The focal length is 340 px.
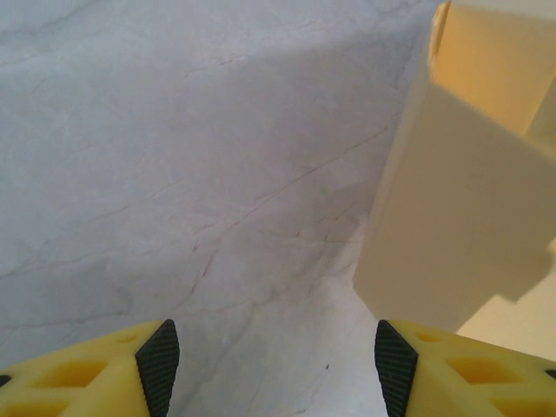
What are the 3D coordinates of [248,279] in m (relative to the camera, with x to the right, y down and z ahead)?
(-0.011, 0.031, 0.153)

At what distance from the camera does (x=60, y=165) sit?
149mm

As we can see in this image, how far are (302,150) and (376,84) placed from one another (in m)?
0.08

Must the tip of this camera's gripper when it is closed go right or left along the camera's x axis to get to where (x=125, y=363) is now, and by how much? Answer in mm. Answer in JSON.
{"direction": "left", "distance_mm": 30}

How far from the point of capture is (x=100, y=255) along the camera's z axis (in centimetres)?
14.0

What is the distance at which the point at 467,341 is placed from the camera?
74 mm

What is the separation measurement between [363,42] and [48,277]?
0.756ft

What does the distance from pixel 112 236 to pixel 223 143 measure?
70 mm

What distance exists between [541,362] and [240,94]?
170 millimetres

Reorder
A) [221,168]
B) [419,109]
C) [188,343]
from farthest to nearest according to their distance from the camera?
[221,168], [188,343], [419,109]

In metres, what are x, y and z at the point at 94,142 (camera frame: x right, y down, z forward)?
(-0.083, -0.031, 0.157)

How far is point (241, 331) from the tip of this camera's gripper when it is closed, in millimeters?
56

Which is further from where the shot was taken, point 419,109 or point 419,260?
point 419,260

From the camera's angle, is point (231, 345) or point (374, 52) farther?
point (374, 52)

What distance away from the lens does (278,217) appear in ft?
0.55

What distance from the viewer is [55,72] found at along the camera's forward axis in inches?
6.46

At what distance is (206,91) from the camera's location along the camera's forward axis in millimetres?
184

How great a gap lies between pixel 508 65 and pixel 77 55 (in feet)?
0.61

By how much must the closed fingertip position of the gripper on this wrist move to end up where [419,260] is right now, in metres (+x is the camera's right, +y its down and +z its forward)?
(0.046, -0.019, 0.016)

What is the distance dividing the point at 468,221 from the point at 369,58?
0.18 m

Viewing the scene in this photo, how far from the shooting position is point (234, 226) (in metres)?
0.16

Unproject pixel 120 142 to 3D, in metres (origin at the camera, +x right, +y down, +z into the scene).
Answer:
(-0.072, -0.032, 0.160)

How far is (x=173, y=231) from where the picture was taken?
0.15 meters

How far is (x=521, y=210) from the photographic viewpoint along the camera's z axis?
0.237 feet

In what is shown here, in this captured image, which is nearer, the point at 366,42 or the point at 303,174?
the point at 303,174

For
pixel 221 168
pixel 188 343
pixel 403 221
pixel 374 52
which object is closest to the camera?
pixel 403 221

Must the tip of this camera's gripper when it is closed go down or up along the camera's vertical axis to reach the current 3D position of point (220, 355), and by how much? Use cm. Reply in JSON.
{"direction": "down", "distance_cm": 2.4}
